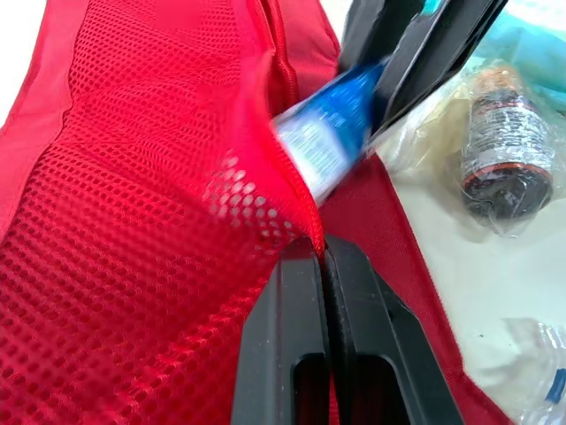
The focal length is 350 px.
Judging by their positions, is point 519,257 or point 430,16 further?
point 519,257

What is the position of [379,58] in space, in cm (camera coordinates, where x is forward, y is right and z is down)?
(12.0, 3.4, -5.4)

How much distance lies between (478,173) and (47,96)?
0.210 metres

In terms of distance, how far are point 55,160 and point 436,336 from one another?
0.161 m

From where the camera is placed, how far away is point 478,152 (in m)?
0.131

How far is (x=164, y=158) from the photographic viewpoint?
13.9cm

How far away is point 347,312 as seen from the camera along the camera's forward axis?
6.2 centimetres

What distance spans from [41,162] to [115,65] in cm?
7.0

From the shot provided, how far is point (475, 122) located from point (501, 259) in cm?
5.7

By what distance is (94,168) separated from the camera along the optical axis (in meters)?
0.138

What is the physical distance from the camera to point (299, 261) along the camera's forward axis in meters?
0.074

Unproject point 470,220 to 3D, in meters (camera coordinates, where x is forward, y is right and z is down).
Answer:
(0.133, 0.072, 0.002)

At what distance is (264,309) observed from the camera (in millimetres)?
65

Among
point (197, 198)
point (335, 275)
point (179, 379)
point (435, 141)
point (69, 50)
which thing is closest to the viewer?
point (335, 275)

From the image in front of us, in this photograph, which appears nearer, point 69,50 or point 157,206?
point 157,206

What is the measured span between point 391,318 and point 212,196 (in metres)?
0.078

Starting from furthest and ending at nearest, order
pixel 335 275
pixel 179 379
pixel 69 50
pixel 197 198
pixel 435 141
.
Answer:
1. pixel 69 50
2. pixel 435 141
3. pixel 197 198
4. pixel 179 379
5. pixel 335 275

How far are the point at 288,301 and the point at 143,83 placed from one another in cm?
15.2

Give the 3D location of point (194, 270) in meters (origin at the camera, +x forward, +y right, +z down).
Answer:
(0.110, -0.028, 0.018)

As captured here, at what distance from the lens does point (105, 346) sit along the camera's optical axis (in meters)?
0.098

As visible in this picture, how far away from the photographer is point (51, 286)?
0.363ft

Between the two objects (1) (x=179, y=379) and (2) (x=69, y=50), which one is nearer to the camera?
(1) (x=179, y=379)

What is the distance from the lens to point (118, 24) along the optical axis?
197 mm
